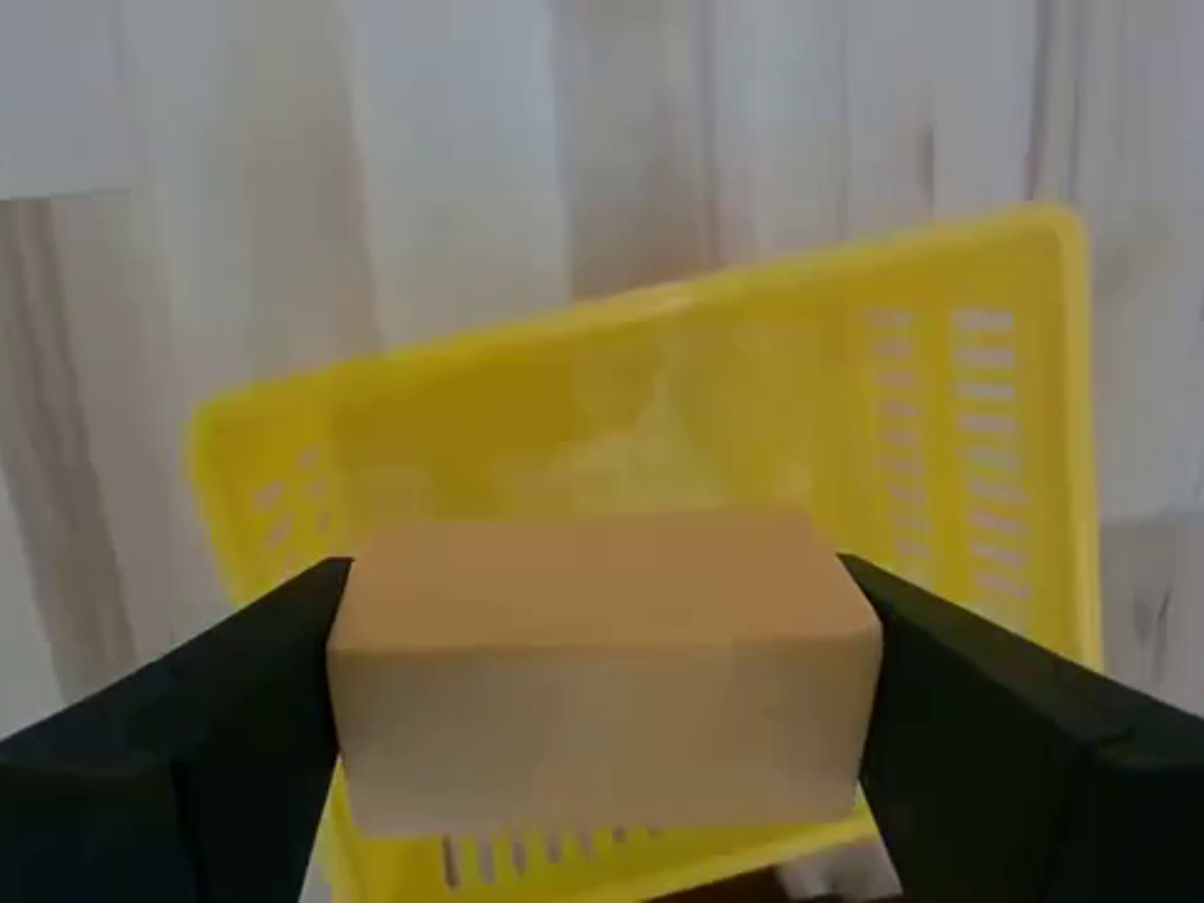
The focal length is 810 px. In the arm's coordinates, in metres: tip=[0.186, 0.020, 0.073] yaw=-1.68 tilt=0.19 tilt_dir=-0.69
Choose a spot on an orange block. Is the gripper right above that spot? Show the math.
Orange block: pixel (603, 658)
Spot straight below the gripper: (582, 595)
Error right in the image: about -0.002 m
Error up in the image: about 0.003 m
Image right, in the arm's axes = (cos(yaw), sin(yaw)) = (cos(-1.68), sin(-1.68)) = (-0.109, -0.994)
Image up, in the arm's axes = (-sin(yaw), cos(yaw)) = (0.994, -0.109)
Move = error right * image right + error up * image up = -0.002 * (-0.109, -0.994) + 0.003 * (0.994, -0.109) = (0.003, 0.002) m
Target = tip + move = (0.186, 0.020) + (0.003, 0.002) = (0.189, 0.022) m
Length of the move = sqrt(0.003^2 + 0.002^2) = 0.004 m
Lined up (within 0.02 m)? 0.004 < 0.02, so yes
